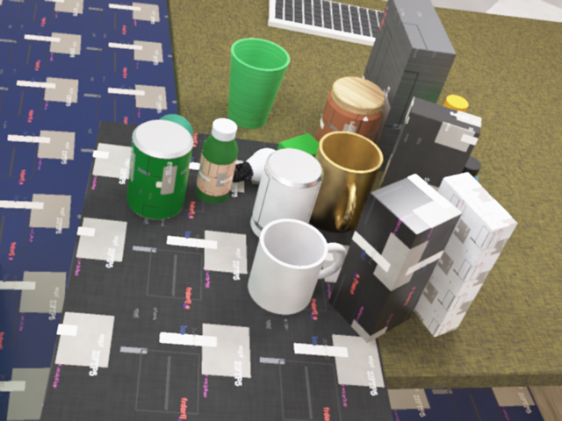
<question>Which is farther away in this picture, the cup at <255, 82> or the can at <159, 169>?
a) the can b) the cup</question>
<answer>b</answer>
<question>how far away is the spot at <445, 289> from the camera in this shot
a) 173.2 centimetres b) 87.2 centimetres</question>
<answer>b</answer>
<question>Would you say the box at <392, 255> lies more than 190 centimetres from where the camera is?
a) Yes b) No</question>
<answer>b</answer>
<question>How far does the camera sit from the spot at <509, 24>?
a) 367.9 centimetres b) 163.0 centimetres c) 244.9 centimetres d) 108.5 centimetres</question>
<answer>b</answer>
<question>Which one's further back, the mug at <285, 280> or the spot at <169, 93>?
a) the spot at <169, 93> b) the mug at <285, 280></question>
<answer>a</answer>
